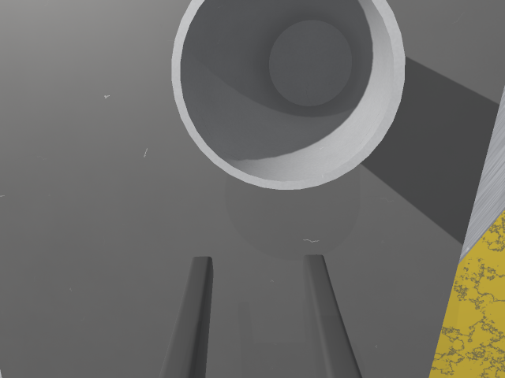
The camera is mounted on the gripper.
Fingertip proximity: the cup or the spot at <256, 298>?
The cup, it's closer.
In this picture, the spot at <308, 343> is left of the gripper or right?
Going by the photo, right.
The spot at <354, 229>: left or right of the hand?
Right!
